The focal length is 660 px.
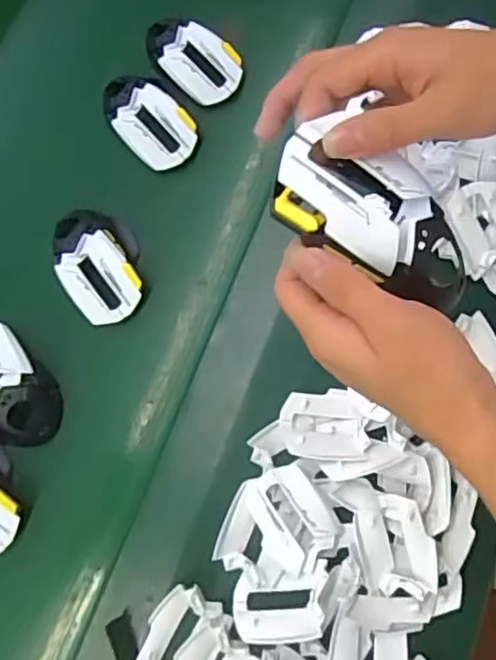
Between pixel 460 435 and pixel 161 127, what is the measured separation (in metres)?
0.45

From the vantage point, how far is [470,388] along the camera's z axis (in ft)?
0.98

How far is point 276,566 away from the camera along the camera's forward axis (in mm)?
589

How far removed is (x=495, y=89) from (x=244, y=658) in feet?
1.59

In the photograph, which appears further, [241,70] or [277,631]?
[241,70]

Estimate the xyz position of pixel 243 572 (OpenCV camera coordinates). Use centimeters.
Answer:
(0.1, 19.5, 59.0)

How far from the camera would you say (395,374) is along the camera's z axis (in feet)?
1.00

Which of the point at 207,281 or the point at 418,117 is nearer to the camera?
the point at 418,117

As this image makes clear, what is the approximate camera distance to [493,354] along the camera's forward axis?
57.5 centimetres

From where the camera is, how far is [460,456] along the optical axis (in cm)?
31.2

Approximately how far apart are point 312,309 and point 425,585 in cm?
33.3

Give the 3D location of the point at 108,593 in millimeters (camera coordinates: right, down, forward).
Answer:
(-112, 215, 622)

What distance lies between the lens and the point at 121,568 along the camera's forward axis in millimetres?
630

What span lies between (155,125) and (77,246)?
0.14 m

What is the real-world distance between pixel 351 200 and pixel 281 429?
31.5 cm

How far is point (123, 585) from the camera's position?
2.049 ft

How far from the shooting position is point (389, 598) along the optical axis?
22.17 inches

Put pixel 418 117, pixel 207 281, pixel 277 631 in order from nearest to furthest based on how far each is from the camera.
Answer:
pixel 418 117 → pixel 277 631 → pixel 207 281

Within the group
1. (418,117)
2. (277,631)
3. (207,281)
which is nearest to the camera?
(418,117)

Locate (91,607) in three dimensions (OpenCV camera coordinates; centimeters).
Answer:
(-12.4, 22.4, 61.9)

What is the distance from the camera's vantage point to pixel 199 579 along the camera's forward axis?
1.942 ft

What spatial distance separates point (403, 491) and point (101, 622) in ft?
0.89
